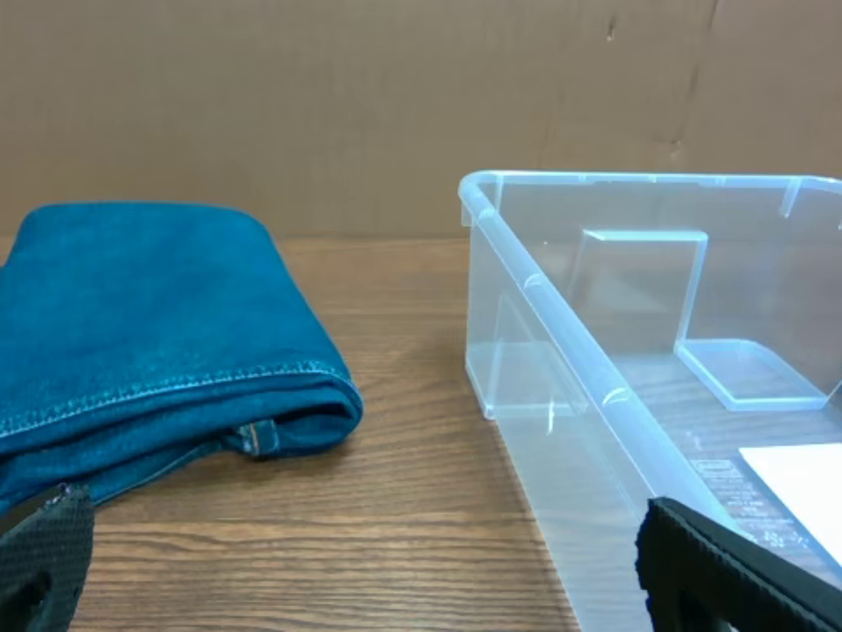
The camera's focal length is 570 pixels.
Fingertips to the denim near (132, 353), what's the distance?
(a) 41.2 cm (b) 24.9 cm (c) 9.1 cm (d) 15.1 cm
b
